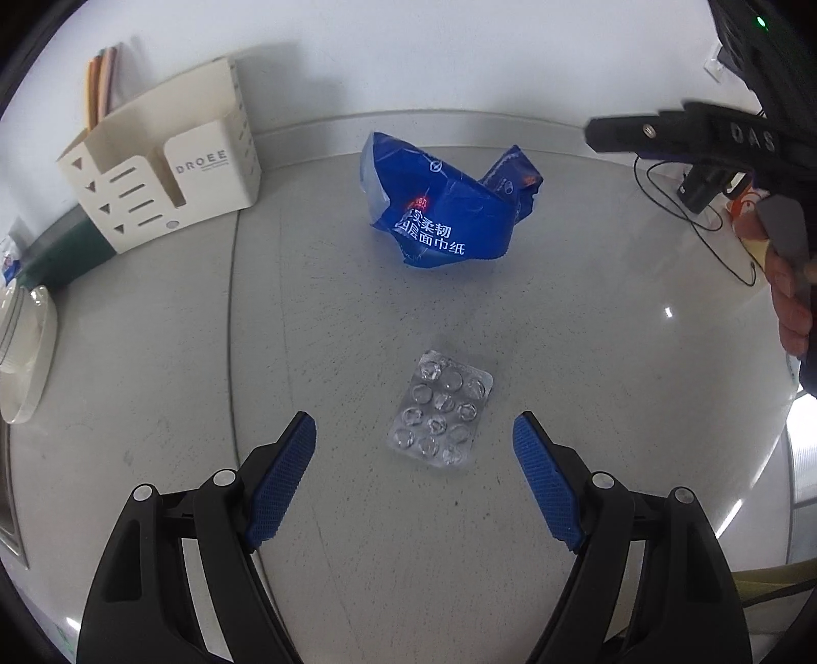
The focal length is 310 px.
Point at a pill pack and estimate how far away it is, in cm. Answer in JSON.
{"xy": [435, 423], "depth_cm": 21.1}
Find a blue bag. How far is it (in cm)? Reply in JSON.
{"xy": [440, 215], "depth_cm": 19.6}
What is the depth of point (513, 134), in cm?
35.5
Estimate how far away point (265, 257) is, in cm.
25.8
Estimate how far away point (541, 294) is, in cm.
26.6
